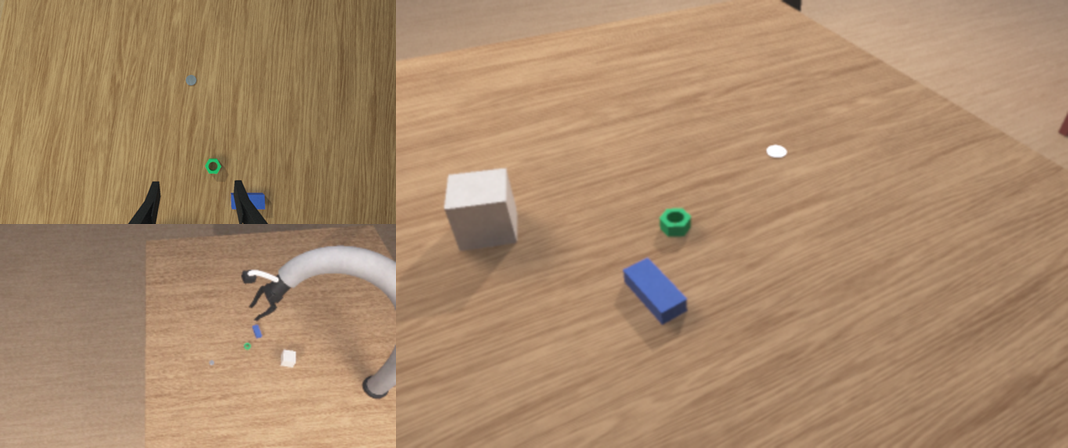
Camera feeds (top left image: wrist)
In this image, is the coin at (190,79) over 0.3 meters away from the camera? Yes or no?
Yes.
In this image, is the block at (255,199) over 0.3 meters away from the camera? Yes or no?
Yes.
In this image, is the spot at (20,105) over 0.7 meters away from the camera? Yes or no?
No.
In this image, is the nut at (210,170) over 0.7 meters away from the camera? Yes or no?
No.
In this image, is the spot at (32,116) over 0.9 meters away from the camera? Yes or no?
No.
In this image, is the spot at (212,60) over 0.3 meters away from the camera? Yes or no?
Yes.
